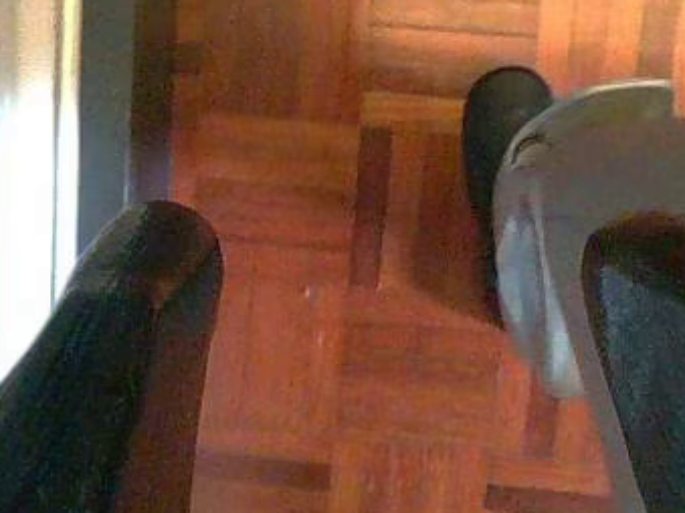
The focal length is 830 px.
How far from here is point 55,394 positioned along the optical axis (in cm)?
6.4

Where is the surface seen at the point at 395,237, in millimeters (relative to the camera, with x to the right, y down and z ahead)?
(41, -16, 647)

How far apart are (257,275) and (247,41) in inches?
7.26

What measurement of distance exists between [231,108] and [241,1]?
8.2cm

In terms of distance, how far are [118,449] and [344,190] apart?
0.584 meters

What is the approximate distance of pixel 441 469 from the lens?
2.249 ft

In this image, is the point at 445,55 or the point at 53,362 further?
the point at 445,55

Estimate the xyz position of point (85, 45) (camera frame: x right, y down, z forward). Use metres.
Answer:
(-0.165, -0.136, 0.521)

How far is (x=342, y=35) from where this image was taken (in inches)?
24.29

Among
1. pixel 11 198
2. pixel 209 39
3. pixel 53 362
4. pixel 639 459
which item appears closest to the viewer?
pixel 53 362

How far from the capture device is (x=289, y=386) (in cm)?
68.2

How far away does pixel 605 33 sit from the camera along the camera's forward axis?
0.603m

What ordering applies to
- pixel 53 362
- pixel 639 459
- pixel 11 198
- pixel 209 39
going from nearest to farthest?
pixel 53 362 < pixel 639 459 < pixel 11 198 < pixel 209 39

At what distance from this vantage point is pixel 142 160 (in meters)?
0.586

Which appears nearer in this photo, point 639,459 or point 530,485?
point 639,459

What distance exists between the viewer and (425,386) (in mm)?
672

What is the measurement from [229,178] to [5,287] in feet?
0.630

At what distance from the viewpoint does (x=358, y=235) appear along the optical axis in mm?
650

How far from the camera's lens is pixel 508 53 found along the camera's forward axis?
60.6cm

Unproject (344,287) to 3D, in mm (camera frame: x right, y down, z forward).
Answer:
(2, 24, 660)

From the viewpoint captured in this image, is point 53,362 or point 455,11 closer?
point 53,362

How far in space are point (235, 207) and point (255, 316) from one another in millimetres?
90

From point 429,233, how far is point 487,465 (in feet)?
0.652
